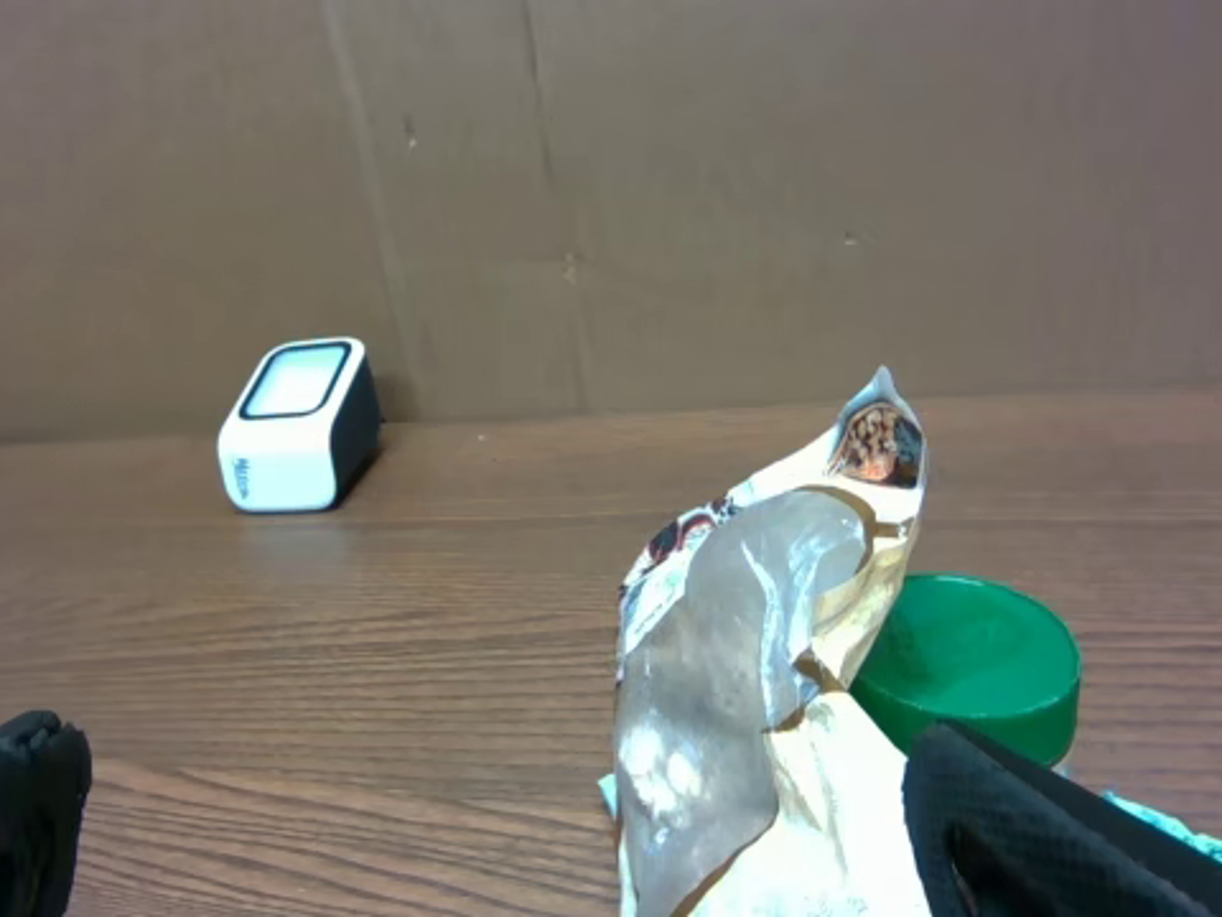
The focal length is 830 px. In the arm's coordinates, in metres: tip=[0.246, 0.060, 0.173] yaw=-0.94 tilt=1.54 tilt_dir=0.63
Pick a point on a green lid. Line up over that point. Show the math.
Green lid: pixel (973, 653)
Spot straight below the gripper: below the image
Error right in the image ~ 0.117 m
Error up in the image ~ 0.118 m
Image right, in the arm's axes = (cos(yaw), sin(yaw)) = (cos(-0.94), sin(-0.94)) = (0.590, -0.808)
Image up, in the arm's axes = (-sin(yaw), cos(yaw)) = (0.808, 0.590)
Move = error right * image right + error up * image up = 0.117 * (0.590, -0.808) + 0.118 * (0.808, 0.590) = (0.164, -0.025) m
Goal = tip + move = (0.246, 0.060) + (0.164, -0.025) = (0.410, 0.035) m
Length of the move = sqrt(0.164**2 + (-0.025)**2) = 0.166 m
Lined up before moving (within 0.02 m)? 0.166 >= 0.02, so no
